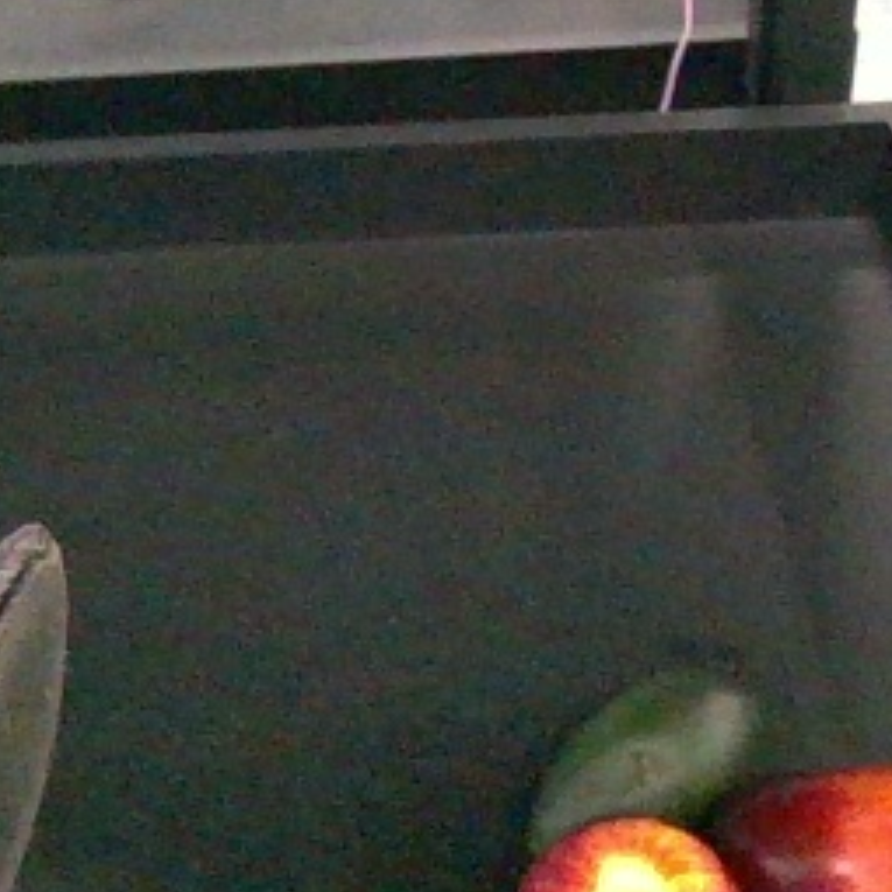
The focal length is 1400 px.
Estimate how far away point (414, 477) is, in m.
0.702
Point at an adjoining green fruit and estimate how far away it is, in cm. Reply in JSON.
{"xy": [666, 750], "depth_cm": 50.7}
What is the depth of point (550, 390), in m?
0.756
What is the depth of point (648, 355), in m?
0.782
